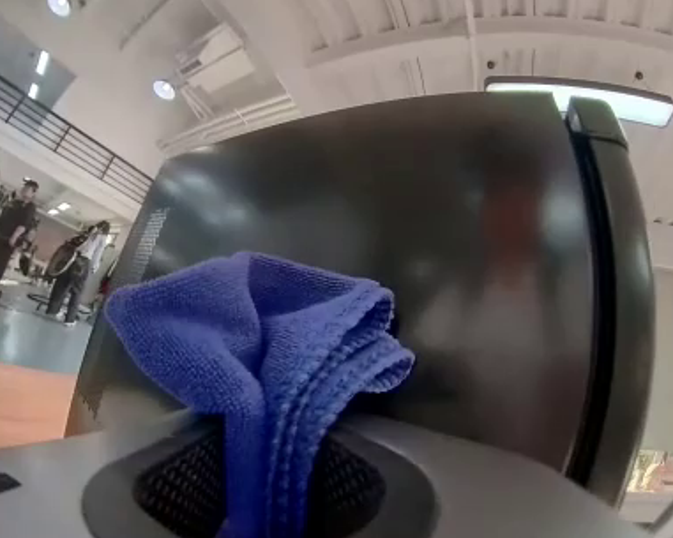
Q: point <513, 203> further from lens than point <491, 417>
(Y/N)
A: Y
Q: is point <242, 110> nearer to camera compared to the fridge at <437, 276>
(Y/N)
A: N
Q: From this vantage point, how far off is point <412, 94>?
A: 1836 mm
